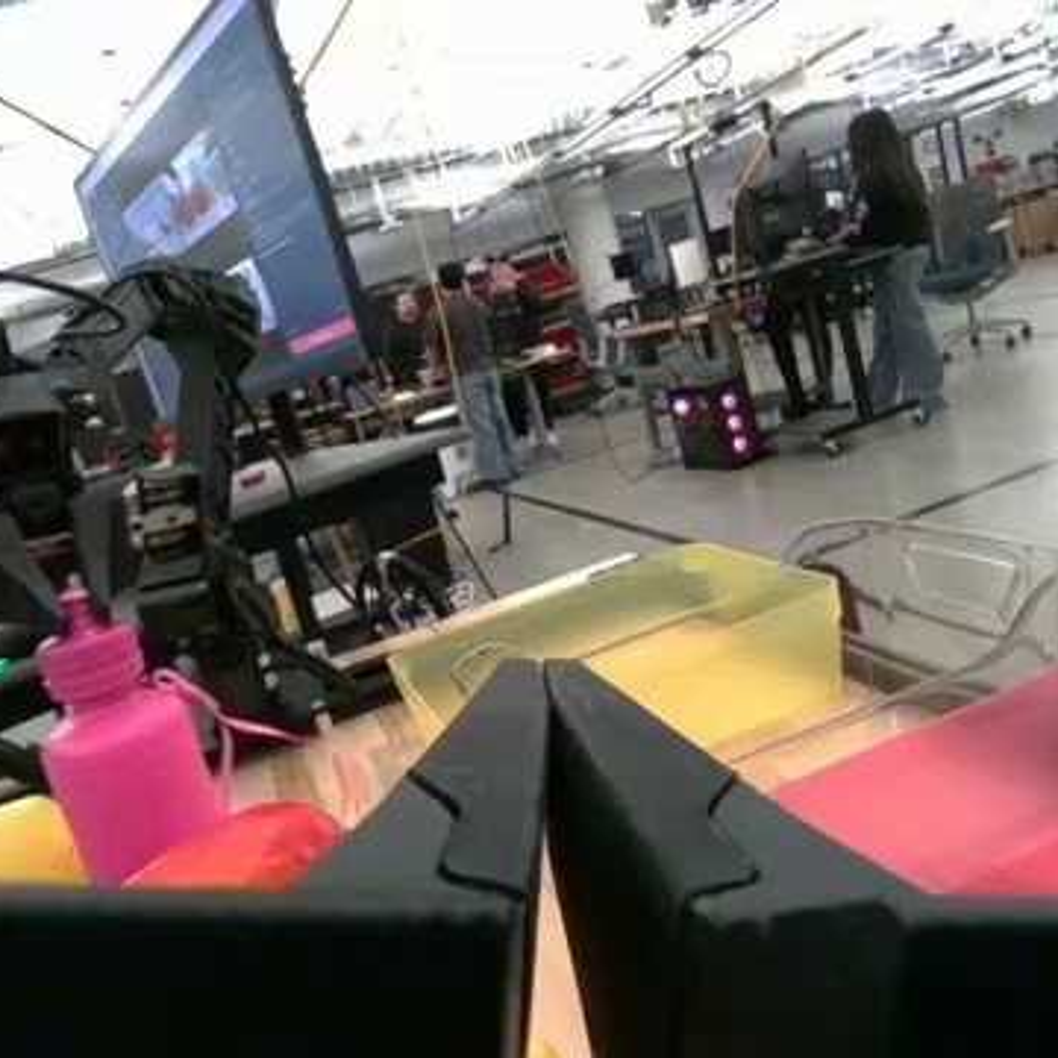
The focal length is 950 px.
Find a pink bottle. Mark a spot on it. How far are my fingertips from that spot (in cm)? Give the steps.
Where the fingertips would meet: pixel (542, 694), depth ≈ 10.9 cm
Pink bottle: pixel (133, 789), depth ≈ 43.0 cm
Ahead = object depth − fingertip depth = 43.0 − 10.9 = 32.1 cm
Right of the fingertips ≈ -15.4 cm
Down from the fingertips ≈ 9.8 cm
Distance = √(ahead² + right² + down²) = √(32.1² + (-15.4)² + 9.8²) = 36.9 cm
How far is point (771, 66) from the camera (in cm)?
546.3
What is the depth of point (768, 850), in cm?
6.2
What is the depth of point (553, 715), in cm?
8.9
